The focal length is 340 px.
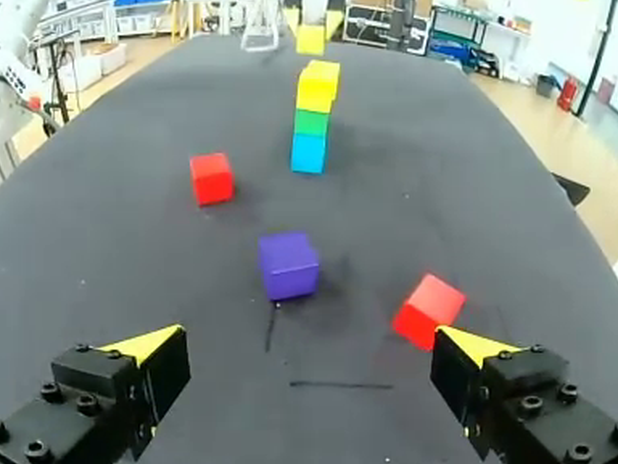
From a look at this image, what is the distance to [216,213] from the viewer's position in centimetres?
26.7

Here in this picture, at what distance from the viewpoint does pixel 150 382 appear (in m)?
0.079

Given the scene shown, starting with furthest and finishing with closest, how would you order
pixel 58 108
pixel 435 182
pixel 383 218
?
pixel 58 108 → pixel 435 182 → pixel 383 218

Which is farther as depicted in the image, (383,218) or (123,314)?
(383,218)

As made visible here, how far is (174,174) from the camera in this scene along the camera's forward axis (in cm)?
30.1

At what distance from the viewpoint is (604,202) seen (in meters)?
1.765

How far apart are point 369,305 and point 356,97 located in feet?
1.173

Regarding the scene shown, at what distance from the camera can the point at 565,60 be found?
129.84 inches

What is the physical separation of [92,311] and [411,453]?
20.8cm

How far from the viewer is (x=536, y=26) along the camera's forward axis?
10.348 feet

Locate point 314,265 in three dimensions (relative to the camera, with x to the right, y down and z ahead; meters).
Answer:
(0.003, 0.019, 0.200)

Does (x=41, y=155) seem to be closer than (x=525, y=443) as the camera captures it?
No

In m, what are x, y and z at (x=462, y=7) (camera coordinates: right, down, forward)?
(1.911, -2.799, 3.260)

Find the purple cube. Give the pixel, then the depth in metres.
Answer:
(290, 263), 0.199 metres

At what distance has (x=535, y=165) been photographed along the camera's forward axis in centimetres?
38.2

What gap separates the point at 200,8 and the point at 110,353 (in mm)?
4303

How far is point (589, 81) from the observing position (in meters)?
2.825

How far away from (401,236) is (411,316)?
91mm
